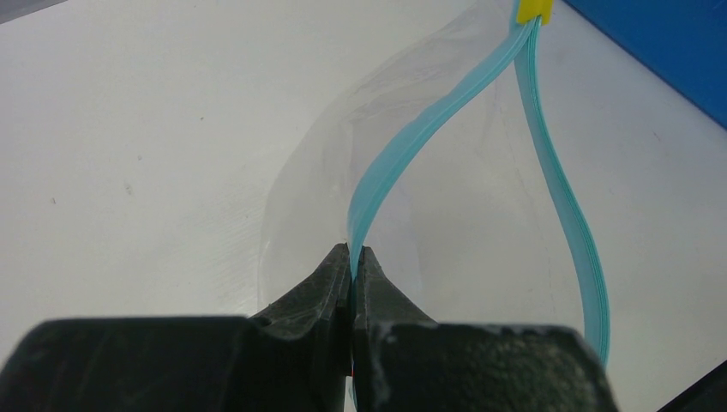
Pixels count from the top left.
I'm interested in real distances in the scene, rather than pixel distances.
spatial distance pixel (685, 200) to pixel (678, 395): 19.5cm
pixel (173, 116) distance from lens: 40.2cm
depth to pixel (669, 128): 41.6cm
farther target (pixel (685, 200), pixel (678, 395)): pixel (685, 200)
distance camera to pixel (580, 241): 37.3cm
